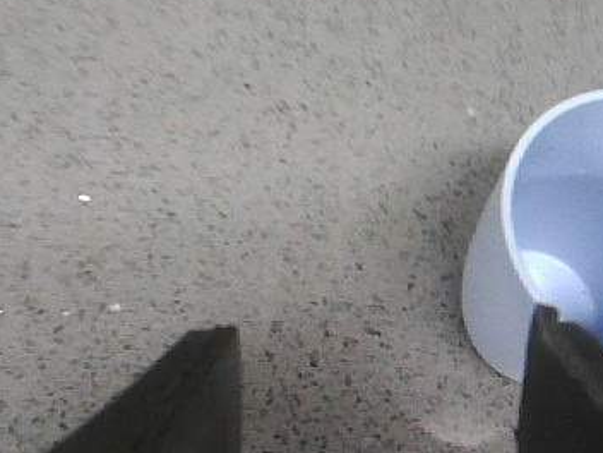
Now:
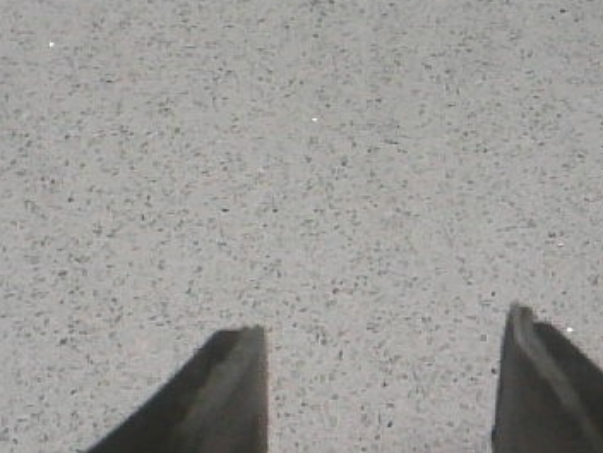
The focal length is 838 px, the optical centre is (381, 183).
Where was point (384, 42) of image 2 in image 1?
[369, 176]
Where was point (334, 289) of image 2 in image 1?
out of view
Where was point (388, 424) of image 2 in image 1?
out of view
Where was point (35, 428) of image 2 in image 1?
out of view
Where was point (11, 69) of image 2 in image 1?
out of view
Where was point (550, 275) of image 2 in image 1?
out of view
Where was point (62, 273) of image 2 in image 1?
out of view
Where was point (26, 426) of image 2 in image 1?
out of view
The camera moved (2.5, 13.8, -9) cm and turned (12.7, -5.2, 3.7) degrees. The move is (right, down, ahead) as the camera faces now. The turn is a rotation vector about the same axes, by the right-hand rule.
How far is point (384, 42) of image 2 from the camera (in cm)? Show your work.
Match in image 1: (369, 176)
Lens distortion: small
With the camera's turn undone = (369, 176) rotated by (-12.7, 5.2, -3.7) degrees = (452, 363)
Disparity in y = 363 − 42 = 321 px
Pixels from centre = 363 − 183 = 180 px
Depth = (focal length × move down − pixels from centre × move ahead) / disparity = (838 × 13.8 − 180 × (-9)) / 321 = (11564.4 − (-1620)) / 321 = 13184.4 / 321 = 41.1 cm
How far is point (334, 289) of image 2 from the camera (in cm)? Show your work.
Match in image 1: out of view, so can't triangulate
Depth ≈ 33.2 cm
